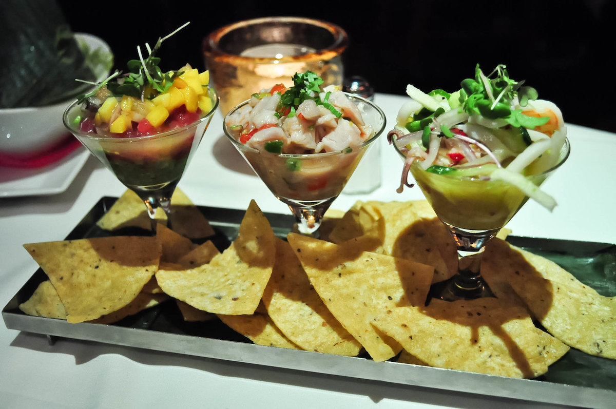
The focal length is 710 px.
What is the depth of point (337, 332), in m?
0.35
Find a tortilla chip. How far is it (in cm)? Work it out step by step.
Position in the image: (472, 337)
Opposite edges: (374, 322), (564, 351)
Span in the image = sqrt((564 - 374)^2 + (351 - 322)^2) = 192 px
Real span ≈ 9.1 cm
Distance = focal length * real span / span in the image = 710 * 9.1 / 192 = 33.7 cm
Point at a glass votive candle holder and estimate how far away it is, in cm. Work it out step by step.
Position in the image: (271, 55)
Opposite edges: (206, 67), (347, 41)
Span in the image = sqrt((347 - 206)^2 + (67 - 41)^2) = 143 px
Real span ≈ 10.5 cm
Distance = focal length * real span / span in the image = 710 * 10.5 / 143 = 52.1 cm
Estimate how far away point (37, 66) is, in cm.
56.0
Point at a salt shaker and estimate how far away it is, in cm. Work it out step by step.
Position in the image: (373, 154)
Opposite edges: (360, 76), (367, 192)
Span in the image = sqrt((367 - 360)^2 + (192 - 76)^2) = 116 px
Real span ≈ 8.0 cm
Distance = focal length * real span / span in the image = 710 * 8.0 / 116 = 49.0 cm
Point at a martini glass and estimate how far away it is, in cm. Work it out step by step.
Position in the image: (473, 218)
Opposite edges: (442, 298), (565, 138)
Span in the image = sqrt((565 - 442)^2 + (298 - 138)^2) = 202 px
Real span ≈ 9.5 cm
Distance = focal length * real span / span in the image = 710 * 9.5 / 202 = 33.4 cm
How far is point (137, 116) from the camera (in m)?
0.37
